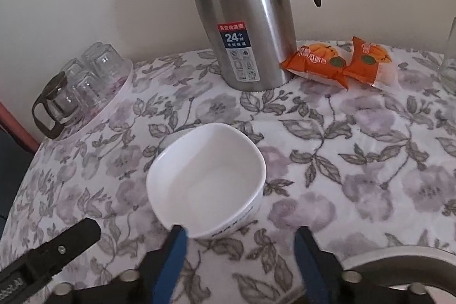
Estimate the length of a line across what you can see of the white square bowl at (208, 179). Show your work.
Actual size ≈ 11.1 cm
Opposite edges: (162, 224), (251, 141)
Size in the image = √((251 - 162)² + (224 - 141)²) = 122 px
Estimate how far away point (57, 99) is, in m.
0.406
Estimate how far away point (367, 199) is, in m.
0.220
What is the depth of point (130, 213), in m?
0.284
